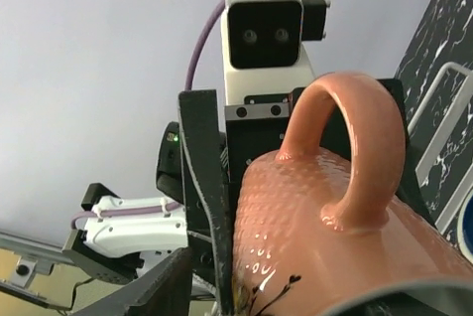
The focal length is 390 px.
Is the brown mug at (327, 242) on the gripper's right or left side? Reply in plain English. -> I'm going with right.
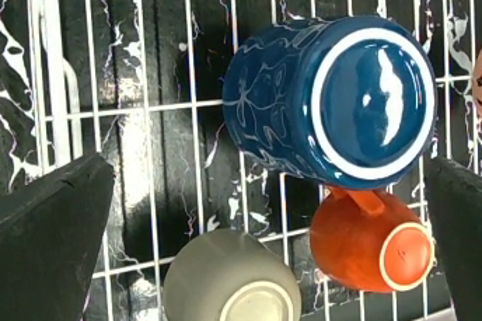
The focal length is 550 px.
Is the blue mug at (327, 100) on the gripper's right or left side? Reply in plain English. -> I'm going with right.
